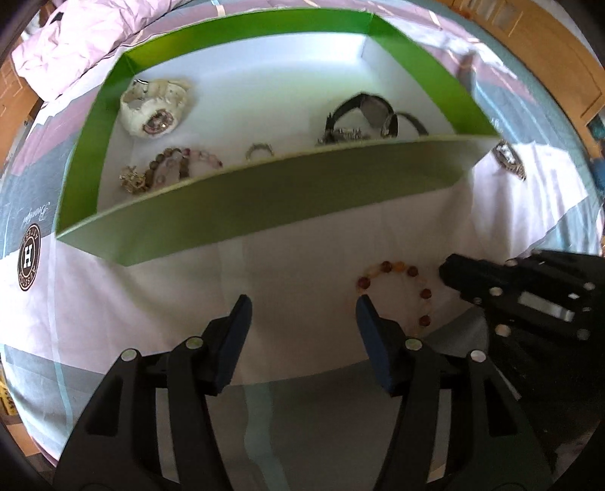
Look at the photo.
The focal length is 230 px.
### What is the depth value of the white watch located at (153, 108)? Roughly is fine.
around 0.13 m

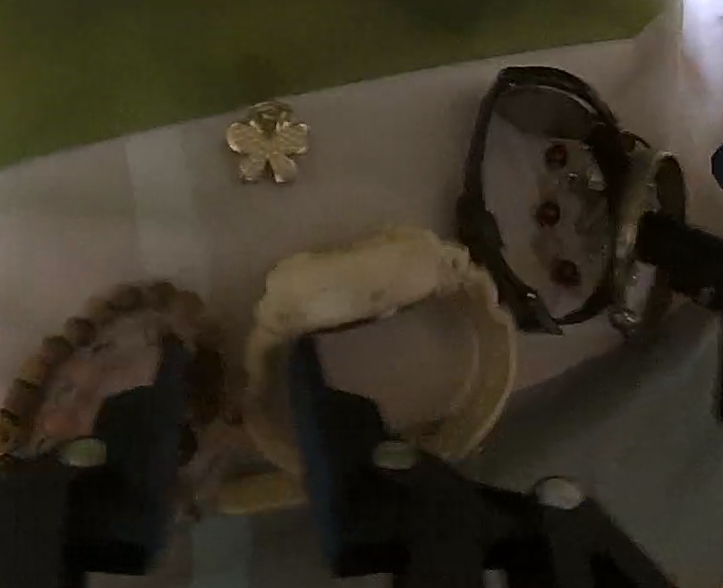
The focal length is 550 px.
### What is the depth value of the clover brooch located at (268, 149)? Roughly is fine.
around 0.14 m

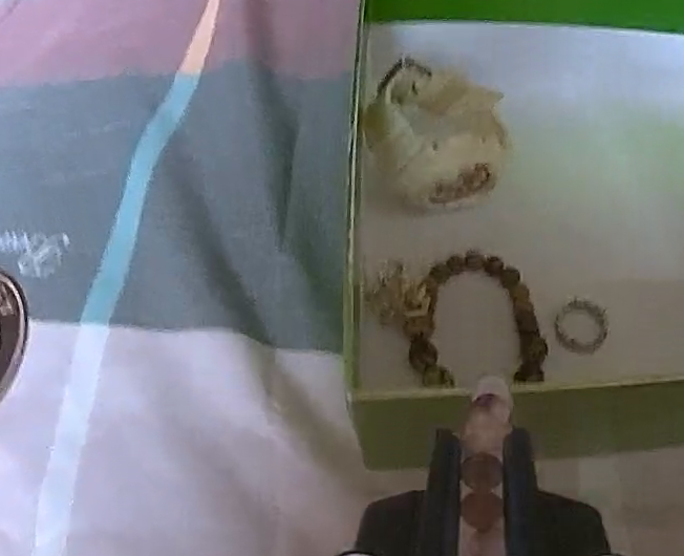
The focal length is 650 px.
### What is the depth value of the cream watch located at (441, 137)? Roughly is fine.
around 0.25 m

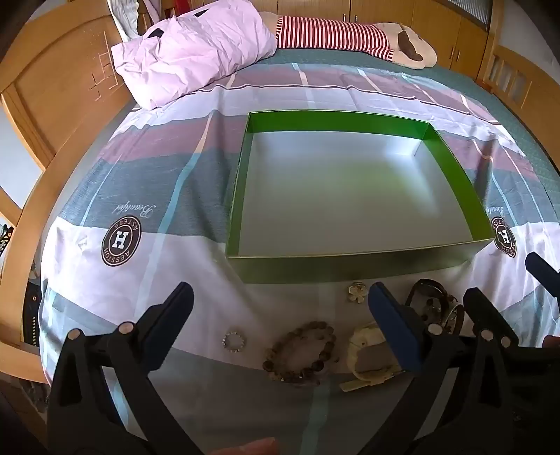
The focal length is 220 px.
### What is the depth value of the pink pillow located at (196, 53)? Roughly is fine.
around 0.42 m

